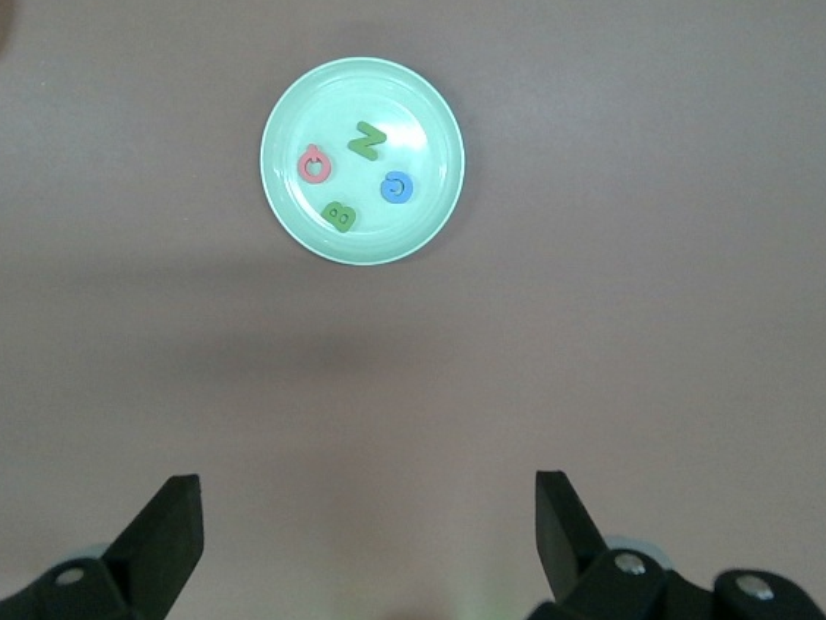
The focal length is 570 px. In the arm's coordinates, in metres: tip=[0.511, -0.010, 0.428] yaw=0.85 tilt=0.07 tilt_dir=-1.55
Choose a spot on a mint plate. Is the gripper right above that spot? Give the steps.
Mint plate: at (422, 125)
Going straight down, the gripper lands at: (414, 265)
Error right in the picture ~ 0.010 m
Error up in the picture ~ 0.140 m
Picture right, in the arm's axes = (cos(yaw), sin(yaw)) = (cos(0.85), sin(0.85)) = (0.660, 0.751)
Picture up, in the arm's axes = (-sin(yaw), cos(yaw)) = (-0.751, 0.660)
Move = error right * picture right + error up * picture up = 0.010 * (0.660, 0.751) + 0.140 * (-0.751, 0.660) = (-0.099, 0.100) m
Target = tip + move = (0.511, -0.010) + (-0.099, 0.100) = (0.412, 0.090) m
Distance to move = sqrt((-0.099)**2 + 0.100**2) = 0.141 m
Lined up (within 0.02 m)? 0.141 >= 0.02, so no
